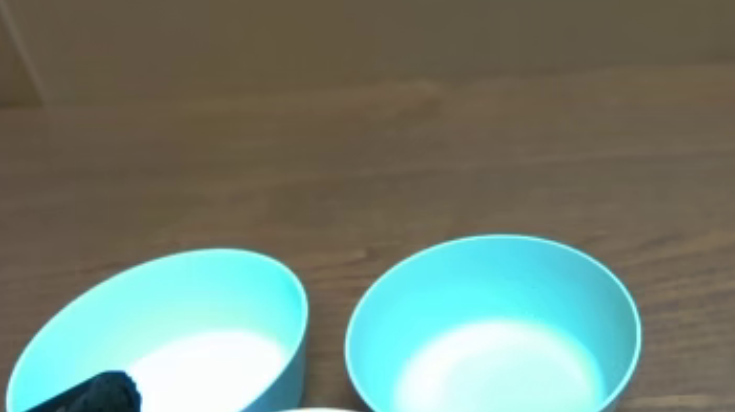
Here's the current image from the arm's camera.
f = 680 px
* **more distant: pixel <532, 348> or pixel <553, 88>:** Pixel <553, 88>.
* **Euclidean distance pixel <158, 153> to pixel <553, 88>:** 32.5 cm.
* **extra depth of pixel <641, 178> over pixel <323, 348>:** 7.4 cm.
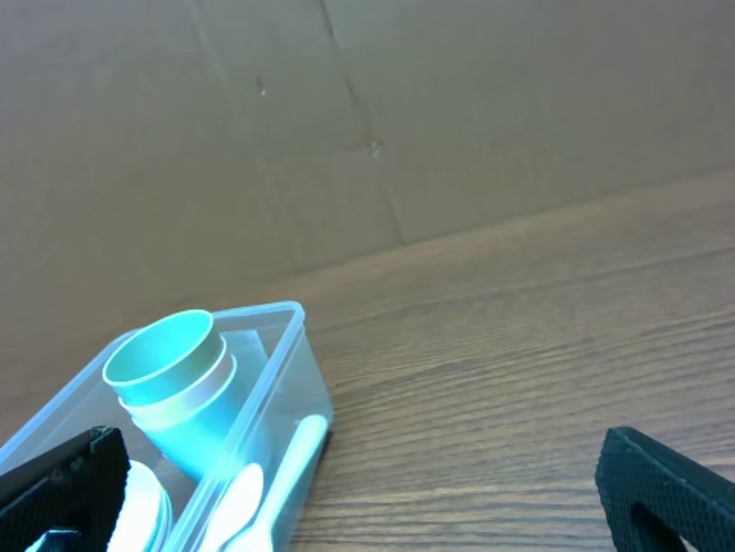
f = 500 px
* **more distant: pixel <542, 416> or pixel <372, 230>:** Pixel <372, 230>.
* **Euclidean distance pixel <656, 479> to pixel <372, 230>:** 56.0 cm.
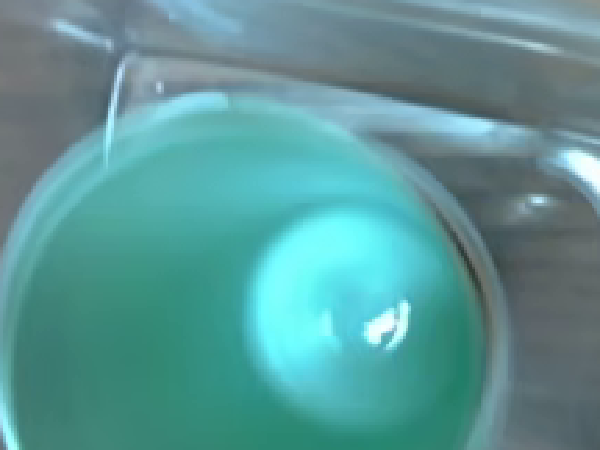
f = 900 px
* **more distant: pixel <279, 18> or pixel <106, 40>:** Pixel <106, 40>.
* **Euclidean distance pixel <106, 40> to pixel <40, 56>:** 2.9 cm.
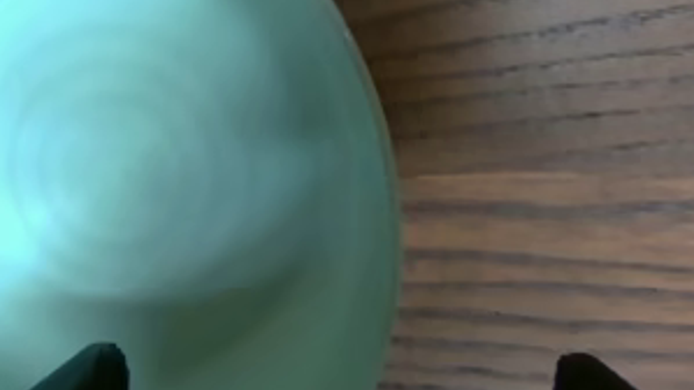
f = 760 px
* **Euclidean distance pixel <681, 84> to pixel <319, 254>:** 7.5 cm.
